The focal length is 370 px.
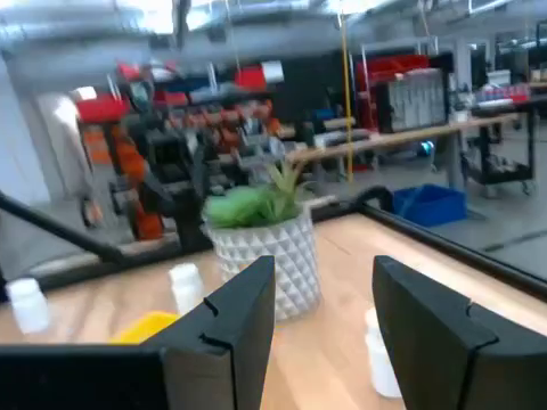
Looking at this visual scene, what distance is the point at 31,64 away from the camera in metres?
4.525

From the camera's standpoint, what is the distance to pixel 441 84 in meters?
2.677

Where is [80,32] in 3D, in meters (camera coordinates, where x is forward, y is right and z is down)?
(4.521, -2.339, -2.093)

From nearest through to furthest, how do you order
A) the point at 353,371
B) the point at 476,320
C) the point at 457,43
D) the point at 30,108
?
the point at 476,320 < the point at 353,371 < the point at 30,108 < the point at 457,43

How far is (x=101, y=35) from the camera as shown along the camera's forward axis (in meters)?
4.572

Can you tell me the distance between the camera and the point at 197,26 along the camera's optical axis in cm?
471.4

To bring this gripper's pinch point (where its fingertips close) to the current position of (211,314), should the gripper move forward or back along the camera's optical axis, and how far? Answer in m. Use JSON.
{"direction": "back", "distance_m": 0.040}

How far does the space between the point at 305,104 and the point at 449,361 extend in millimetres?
5231

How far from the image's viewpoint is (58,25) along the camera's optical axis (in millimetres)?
4463

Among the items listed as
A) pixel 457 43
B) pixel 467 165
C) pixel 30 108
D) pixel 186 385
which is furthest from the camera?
pixel 457 43

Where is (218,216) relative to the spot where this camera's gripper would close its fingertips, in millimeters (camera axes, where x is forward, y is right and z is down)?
(346, -82, -4)

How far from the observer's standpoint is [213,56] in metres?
4.827

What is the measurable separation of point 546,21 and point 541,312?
6530mm

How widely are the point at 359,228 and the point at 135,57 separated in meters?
4.804

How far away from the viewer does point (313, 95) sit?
5061mm

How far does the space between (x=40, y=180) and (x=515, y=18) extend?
6.859 metres

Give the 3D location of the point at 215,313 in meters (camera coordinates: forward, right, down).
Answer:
(0.069, -0.011, 0.020)

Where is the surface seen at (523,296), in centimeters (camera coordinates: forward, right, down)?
(41.5, 29.1, 10.7)

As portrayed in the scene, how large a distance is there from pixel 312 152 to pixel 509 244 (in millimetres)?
1435

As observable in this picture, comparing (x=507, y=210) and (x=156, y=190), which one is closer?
(x=156, y=190)

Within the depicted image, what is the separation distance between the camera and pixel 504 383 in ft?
0.160

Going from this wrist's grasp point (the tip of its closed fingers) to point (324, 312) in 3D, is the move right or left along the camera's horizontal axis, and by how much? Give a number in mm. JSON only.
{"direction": "right", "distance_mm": 50}

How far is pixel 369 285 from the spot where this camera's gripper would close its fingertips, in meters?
0.427

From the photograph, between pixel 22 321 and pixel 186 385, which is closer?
pixel 186 385

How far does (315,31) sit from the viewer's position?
487.7 centimetres

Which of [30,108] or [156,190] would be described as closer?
[156,190]

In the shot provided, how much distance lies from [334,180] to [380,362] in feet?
14.640
